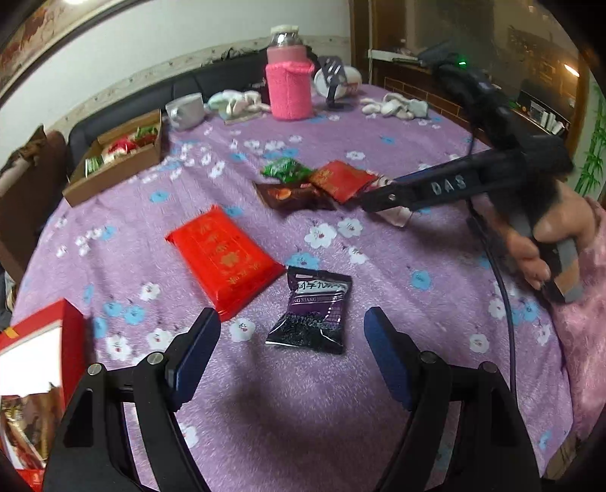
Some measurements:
Input: Guess how far the long red packet @ (224,257) is from the lens. Round it. Use a full sentence.
Output: In camera coordinates, the long red packet @ (224,257) has a depth of 7 inches.
Input: Does the white cup @ (186,111) or the purple flowered tablecloth @ (379,397) sit farther from the camera? Use a full sentence.
Output: Seen from the camera, of the white cup @ (186,111) and the purple flowered tablecloth @ (379,397) the further one is the white cup.
Input: How much depth separates the dark purple packet @ (311,314) from the pink knit-sleeved bottle @ (290,89)? Round it. Use a full sentence.
Output: The additional distance from the camera to the pink knit-sleeved bottle @ (290,89), beyond the dark purple packet @ (311,314), is 8 inches.
Input: How far is the spot at pixel (201,300) from me, looking through this camera? Round it. Tell me briefly.
Output: The spot at pixel (201,300) sits 6 inches from the camera.
Input: Does the spot at pixel (252,283) lie farther from the camera than the spot at pixel (405,367)? Write 1 for yes and 0 for no.
Output: 1
